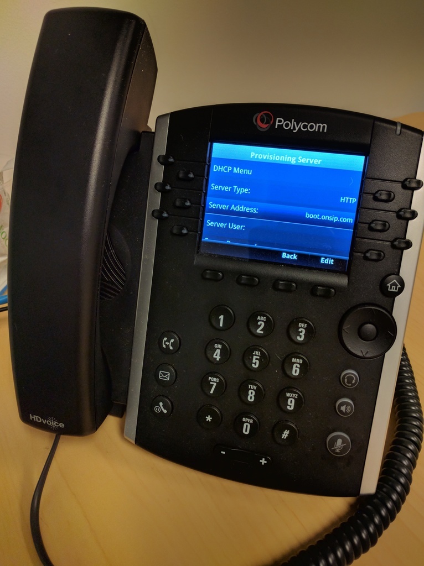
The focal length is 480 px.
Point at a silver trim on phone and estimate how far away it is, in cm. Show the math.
Pixel: (146, 279)
Edge pixels: (130, 440), (162, 116)
Span in pixels = sqrt((162 - 130)**2 + (440 - 116)**2) = 326 px
Real span ~ 16.2 cm
Distance = focal length * real span / span in pixels = 480 * 16.2 / 326 = 23.9 cm
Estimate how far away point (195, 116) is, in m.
0.234
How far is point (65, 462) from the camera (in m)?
0.235
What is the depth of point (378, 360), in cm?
22.3
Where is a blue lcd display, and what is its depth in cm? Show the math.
Pixel: (281, 205)
Edge pixels: (206, 199), (356, 210)
Span in pixels = sqrt((356 - 206)**2 + (210 - 199)**2) = 150 px
Real span ~ 7.1 cm
Distance = focal length * real span / span in pixels = 480 * 7.1 / 150 = 22.7 cm
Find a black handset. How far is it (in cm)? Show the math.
Pixel: (76, 215)
Edge pixels: (60, 429), (93, 11)
Span in pixels = sqrt((93 - 60)**2 + (429 - 11)**2) = 419 px
Real span ~ 19.0 cm
Distance = focal length * real span / span in pixels = 480 * 19.0 / 419 = 21.8 cm
